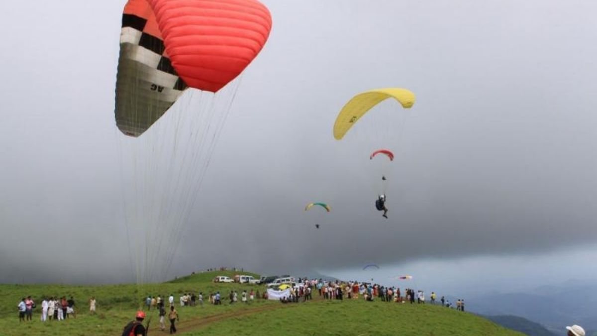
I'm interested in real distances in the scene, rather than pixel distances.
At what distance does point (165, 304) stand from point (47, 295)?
1858cm

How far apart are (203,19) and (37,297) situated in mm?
48955

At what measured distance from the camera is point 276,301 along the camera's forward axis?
43.2 m

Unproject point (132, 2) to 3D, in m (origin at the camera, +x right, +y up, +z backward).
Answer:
(-6.97, 6.94, -20.58)

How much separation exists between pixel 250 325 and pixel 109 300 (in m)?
26.2

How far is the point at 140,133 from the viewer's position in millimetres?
23016

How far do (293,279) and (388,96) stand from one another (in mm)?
29050

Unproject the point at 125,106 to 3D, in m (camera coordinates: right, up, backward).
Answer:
(-7.88, 2.79, -22.39)

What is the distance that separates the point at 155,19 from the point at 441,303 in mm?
45134

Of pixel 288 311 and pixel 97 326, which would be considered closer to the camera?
pixel 97 326

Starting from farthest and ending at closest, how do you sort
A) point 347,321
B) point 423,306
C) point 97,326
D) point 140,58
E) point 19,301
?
point 19,301, point 423,306, point 347,321, point 97,326, point 140,58

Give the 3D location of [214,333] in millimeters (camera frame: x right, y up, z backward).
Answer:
(-4892, -9638, -28672)

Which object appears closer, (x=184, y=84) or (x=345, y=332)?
(x=184, y=84)

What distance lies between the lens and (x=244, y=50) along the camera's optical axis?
57.6 ft

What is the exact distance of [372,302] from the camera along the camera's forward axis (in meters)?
42.6

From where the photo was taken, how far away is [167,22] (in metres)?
17.0

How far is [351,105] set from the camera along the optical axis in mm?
32938

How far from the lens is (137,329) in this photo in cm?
1264

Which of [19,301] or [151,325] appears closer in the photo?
[151,325]

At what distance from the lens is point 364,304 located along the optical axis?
4056 cm

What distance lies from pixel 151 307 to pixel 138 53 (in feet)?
83.6

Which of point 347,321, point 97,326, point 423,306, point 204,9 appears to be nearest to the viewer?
point 204,9

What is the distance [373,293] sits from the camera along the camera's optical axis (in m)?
48.0
